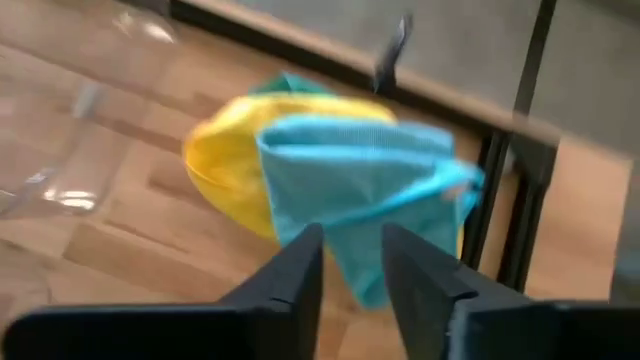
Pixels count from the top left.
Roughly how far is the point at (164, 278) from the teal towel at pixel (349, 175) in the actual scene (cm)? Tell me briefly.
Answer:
That's roughly 21 cm.
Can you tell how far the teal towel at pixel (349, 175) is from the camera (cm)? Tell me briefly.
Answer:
That's 29 cm.
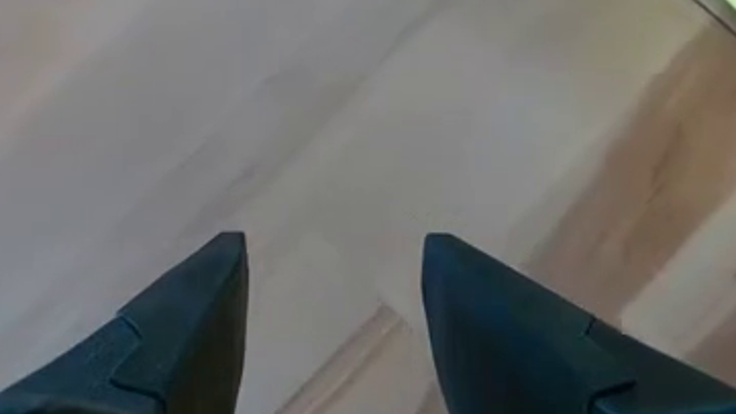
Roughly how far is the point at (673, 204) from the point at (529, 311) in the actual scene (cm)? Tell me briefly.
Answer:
That's roughly 17 cm.
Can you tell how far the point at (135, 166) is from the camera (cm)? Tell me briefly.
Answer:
That's 20 cm.
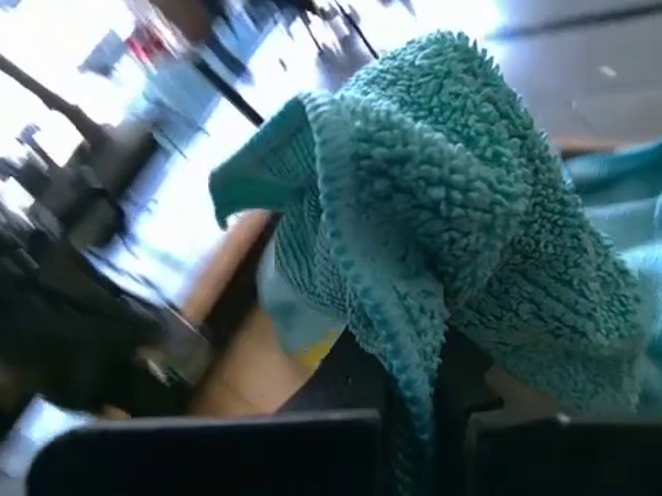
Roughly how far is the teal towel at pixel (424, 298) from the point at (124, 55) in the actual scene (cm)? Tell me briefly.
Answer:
That's roughly 361 cm.
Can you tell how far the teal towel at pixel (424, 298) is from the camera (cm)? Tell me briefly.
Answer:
That's 8 cm.
